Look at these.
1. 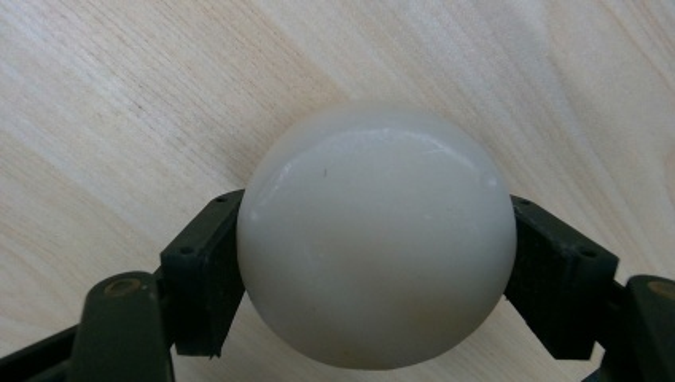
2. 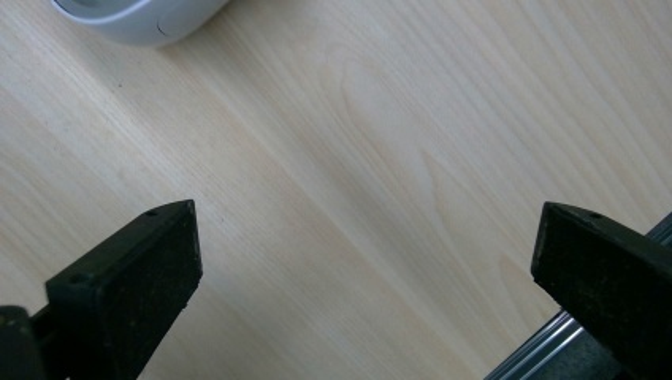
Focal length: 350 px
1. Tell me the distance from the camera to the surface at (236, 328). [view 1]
Close to 13.2 cm.
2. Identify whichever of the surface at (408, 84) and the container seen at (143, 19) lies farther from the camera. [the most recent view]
The surface at (408, 84) sits farther back.
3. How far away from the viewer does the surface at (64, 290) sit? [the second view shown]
It's roughly 5.5 cm from the lens.
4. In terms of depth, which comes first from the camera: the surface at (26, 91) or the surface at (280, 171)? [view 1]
Should be the surface at (280, 171).
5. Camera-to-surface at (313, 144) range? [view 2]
The depth is 20.2 cm.
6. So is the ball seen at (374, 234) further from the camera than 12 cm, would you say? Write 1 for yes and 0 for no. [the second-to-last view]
0
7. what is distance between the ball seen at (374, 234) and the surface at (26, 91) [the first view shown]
I get 11.5 cm.
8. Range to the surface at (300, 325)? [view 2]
Approximately 21.5 cm.
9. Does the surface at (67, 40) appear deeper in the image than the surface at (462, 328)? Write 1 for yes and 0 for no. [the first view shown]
1
